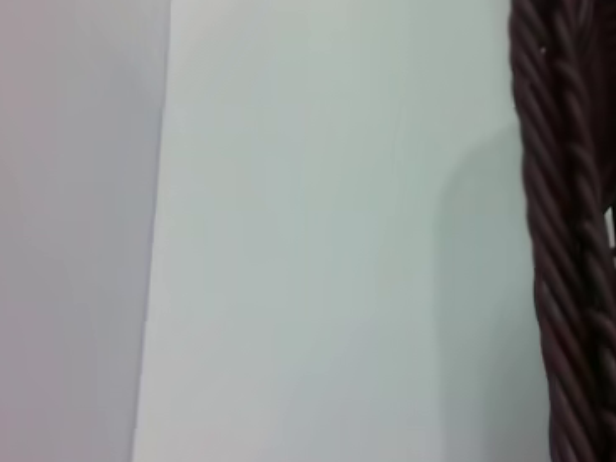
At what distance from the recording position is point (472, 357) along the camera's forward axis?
381 mm

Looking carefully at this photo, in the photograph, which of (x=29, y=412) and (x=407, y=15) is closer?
(x=29, y=412)

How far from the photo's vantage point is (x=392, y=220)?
41.3 centimetres

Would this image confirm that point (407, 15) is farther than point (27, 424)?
Yes

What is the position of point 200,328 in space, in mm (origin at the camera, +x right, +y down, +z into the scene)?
(-42, 39, 408)

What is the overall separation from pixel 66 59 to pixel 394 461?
0.192 m

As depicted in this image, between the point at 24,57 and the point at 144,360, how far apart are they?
12.5 cm

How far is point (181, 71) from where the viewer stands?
470 mm

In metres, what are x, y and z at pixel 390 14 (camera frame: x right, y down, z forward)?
(0.038, -0.099, 0.461)

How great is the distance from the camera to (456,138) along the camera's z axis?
426 millimetres

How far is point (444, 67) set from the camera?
0.443m

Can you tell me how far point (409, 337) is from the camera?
38.8 centimetres

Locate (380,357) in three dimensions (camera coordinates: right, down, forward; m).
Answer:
(0.028, 0.048, 0.386)

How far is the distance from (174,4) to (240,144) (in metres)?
0.091

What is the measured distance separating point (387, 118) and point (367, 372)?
115mm

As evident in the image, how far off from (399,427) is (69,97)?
17.3 centimetres

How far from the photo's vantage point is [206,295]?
41.5 cm

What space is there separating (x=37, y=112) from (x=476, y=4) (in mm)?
202

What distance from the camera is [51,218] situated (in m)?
0.358

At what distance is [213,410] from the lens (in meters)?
0.391
